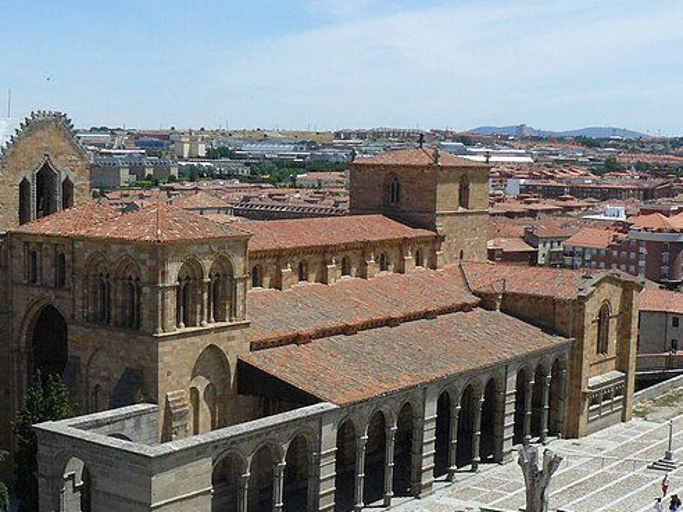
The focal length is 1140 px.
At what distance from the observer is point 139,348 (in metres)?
46.5

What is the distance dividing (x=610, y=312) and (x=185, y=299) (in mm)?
31834

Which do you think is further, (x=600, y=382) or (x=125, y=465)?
(x=600, y=382)

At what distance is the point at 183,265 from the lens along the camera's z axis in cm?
4683

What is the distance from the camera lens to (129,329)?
46.8 meters

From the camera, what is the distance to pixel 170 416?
4656 centimetres

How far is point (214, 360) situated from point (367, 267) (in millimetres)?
18985

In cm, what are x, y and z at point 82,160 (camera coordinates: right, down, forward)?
(-1293, -479, 5630)

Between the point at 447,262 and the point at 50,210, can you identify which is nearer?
the point at 50,210

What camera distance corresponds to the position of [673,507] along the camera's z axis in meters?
51.6

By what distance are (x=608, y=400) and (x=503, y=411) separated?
12.8 metres

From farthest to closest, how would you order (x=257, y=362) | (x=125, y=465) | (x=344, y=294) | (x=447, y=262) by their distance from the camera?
(x=447, y=262)
(x=344, y=294)
(x=257, y=362)
(x=125, y=465)

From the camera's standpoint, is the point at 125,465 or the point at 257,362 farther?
the point at 257,362

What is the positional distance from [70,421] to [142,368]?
4.41 meters

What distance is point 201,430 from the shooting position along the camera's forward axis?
48504 mm

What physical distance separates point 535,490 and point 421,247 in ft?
81.2

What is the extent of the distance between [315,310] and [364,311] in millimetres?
3117

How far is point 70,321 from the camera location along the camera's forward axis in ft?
162

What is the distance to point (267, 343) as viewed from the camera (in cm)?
5206

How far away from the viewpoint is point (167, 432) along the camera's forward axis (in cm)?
4653

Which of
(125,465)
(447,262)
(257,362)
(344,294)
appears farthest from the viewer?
(447,262)

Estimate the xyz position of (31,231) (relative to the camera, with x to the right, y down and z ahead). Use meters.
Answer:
(-14.17, -1.15, 51.23)

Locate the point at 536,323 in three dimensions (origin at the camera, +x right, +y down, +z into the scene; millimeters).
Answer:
(11348, 3985, 66985)
